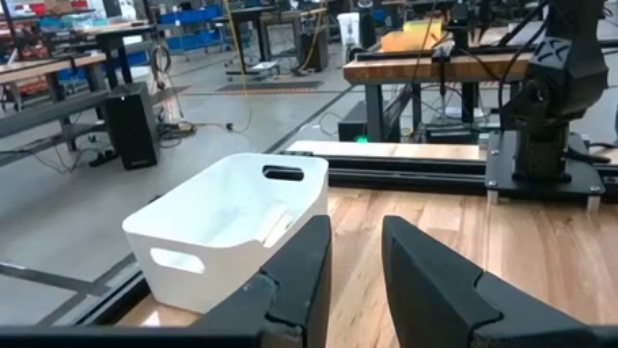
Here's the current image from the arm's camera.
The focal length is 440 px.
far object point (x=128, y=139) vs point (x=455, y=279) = point (x=128, y=139)
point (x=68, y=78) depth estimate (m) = 3.98
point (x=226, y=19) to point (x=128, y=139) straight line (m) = 2.64
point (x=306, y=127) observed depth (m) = 3.72
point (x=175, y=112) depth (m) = 4.66
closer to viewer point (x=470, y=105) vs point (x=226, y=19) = point (x=470, y=105)
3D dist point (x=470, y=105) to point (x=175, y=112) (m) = 3.10
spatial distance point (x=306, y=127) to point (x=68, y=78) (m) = 2.21
